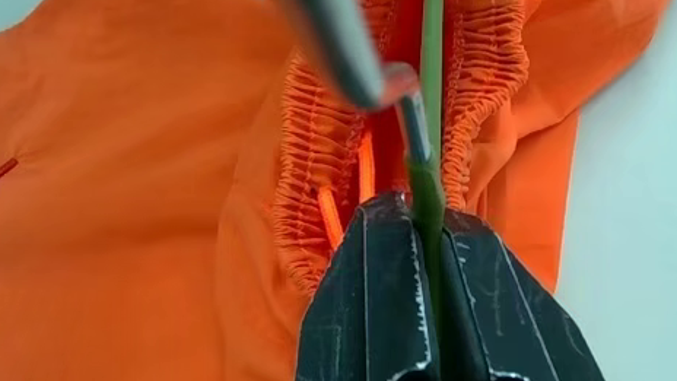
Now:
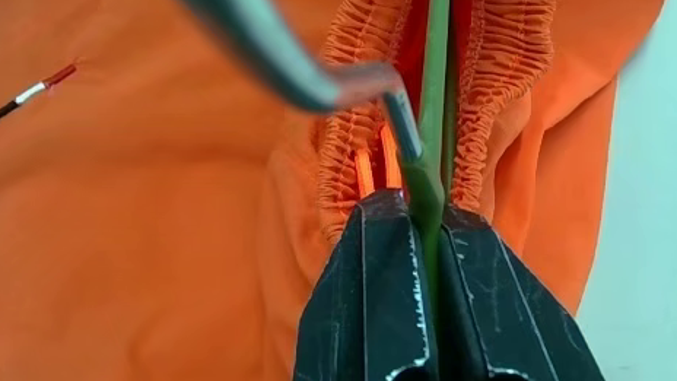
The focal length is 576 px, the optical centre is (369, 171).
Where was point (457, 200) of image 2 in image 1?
hidden
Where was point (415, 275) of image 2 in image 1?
on the gripper
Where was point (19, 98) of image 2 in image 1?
out of view
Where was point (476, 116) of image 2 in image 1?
moved
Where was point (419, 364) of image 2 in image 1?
on the gripper
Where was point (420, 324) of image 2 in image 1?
on the gripper
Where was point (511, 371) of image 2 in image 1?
on the gripper
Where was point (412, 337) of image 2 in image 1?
on the gripper
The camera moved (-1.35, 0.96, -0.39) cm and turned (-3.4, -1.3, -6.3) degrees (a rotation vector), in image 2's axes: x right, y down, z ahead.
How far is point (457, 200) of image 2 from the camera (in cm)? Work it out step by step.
In image 1: hidden, so can't triangulate
Depth by eye ≈ 12.0 cm
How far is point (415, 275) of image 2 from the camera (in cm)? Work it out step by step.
In image 1: it moves with the camera, so can't triangulate
Depth by eye ≈ 6.9 cm
